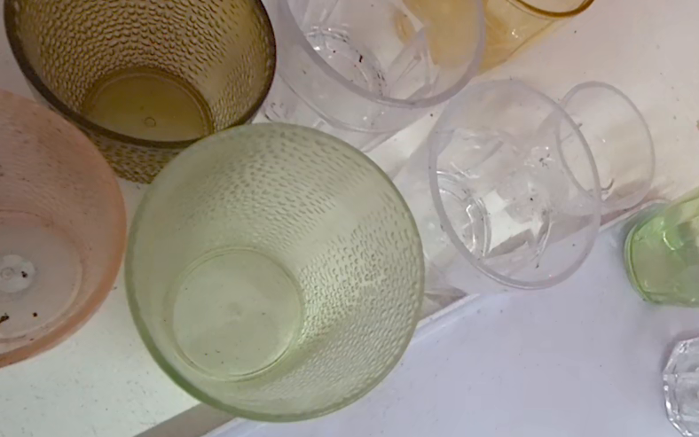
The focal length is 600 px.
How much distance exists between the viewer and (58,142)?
0.714 ft

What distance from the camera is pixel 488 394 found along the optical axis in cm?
30.5

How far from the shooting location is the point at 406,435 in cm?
28.8

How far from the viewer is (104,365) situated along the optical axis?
0.877ft

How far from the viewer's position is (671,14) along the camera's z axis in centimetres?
41.9

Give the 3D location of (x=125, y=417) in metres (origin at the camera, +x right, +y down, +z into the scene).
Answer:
(-0.081, 0.074, 0.265)

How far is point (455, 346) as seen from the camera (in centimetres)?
30.6

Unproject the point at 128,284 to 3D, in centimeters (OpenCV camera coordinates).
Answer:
(-5.0, 1.6, 16.6)

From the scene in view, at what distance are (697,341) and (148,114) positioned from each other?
0.318 meters

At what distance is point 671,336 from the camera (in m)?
0.350

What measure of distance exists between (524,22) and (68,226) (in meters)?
0.200

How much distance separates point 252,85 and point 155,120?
62mm

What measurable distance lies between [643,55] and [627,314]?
183 mm

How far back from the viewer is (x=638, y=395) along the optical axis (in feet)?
1.088

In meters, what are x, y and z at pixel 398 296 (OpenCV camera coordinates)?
(0.018, 0.024, 0.198)

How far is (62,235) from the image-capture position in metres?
0.269
